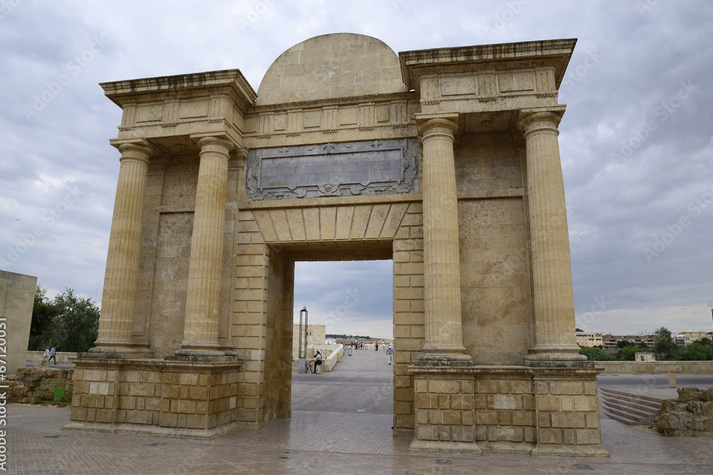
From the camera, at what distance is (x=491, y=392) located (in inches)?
428

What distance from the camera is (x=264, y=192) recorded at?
14.3 metres

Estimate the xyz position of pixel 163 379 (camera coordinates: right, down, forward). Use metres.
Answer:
(-4.86, 3.58, 12.15)

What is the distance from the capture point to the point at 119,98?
14460mm

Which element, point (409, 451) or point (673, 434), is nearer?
point (409, 451)

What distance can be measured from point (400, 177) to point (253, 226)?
4514mm

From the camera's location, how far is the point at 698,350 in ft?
189

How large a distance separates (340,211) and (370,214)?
87 centimetres

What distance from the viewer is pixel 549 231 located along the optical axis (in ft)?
37.2

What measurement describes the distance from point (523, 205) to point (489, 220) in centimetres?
94

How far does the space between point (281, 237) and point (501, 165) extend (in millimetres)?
6502

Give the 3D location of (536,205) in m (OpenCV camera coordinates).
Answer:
(4.37, -0.79, 11.68)

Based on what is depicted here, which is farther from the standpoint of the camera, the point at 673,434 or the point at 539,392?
the point at 673,434

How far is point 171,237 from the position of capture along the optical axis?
1470cm

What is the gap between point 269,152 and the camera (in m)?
14.5

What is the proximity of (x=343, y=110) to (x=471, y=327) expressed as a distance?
721cm

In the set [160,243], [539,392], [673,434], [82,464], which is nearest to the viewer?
[82,464]

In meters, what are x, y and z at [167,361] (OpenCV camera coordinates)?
(-4.74, 3.10, 12.10)

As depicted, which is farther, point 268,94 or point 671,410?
point 268,94

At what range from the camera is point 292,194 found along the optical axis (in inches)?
554

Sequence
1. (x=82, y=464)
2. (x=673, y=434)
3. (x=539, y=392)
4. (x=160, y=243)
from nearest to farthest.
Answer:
(x=82, y=464)
(x=539, y=392)
(x=673, y=434)
(x=160, y=243)

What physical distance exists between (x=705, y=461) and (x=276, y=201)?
11643 mm

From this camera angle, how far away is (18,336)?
76.5 ft
